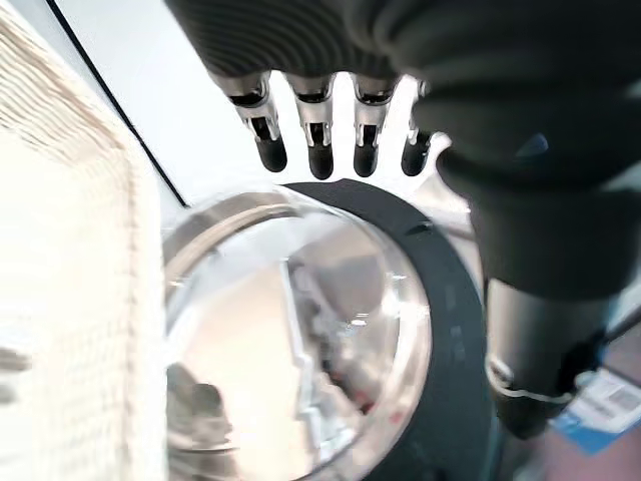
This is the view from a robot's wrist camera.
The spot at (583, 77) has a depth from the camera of four centimetres.
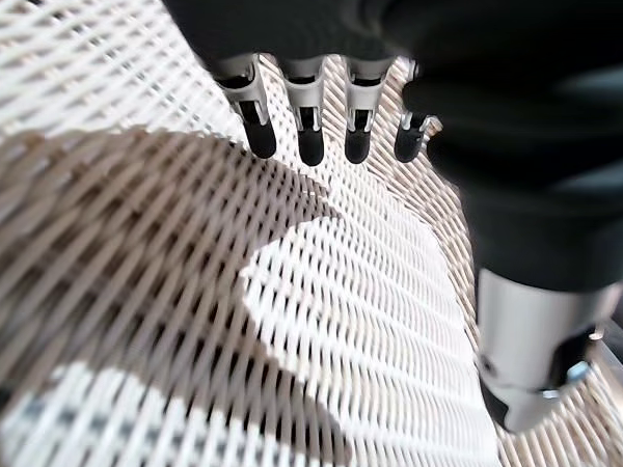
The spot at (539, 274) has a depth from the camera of six centimetres.
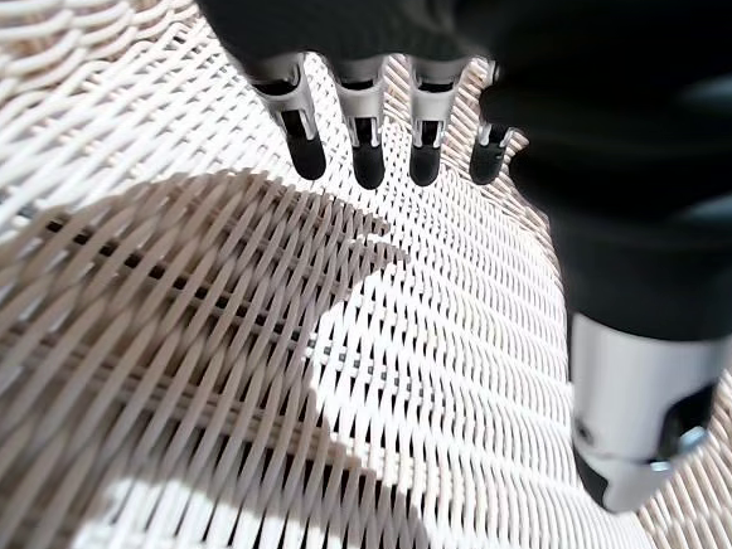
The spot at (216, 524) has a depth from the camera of nine centimetres.
